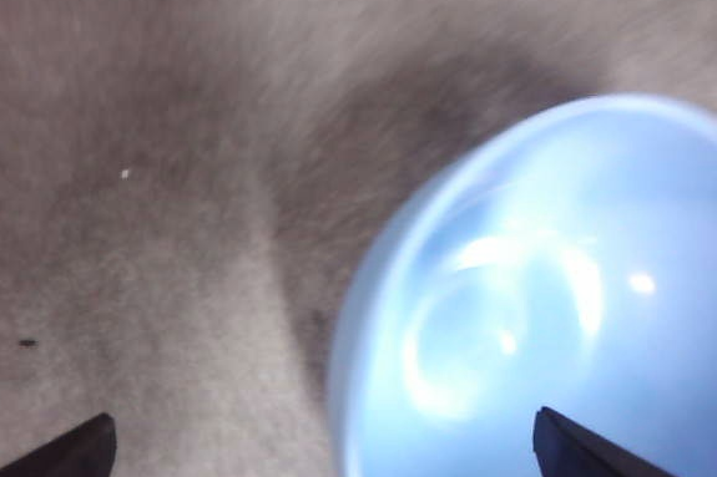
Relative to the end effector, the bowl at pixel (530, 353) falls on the right.
